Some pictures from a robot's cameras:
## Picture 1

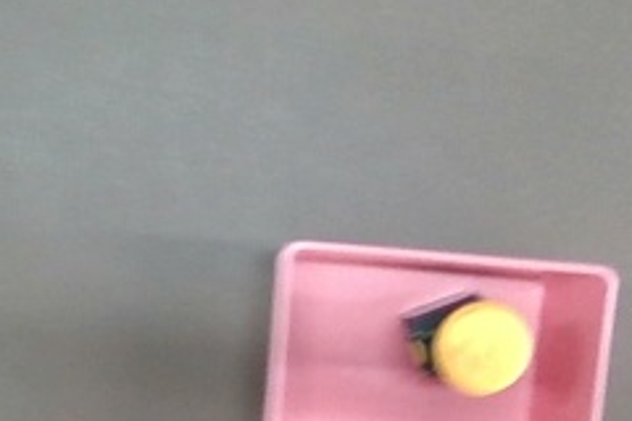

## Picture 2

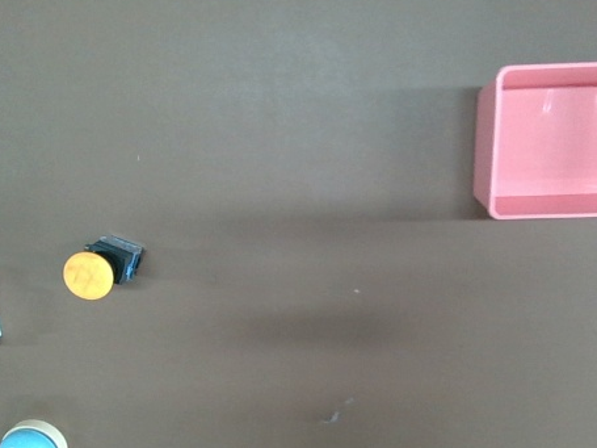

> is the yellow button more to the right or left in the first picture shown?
Right.
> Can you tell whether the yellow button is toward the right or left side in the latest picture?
Left.
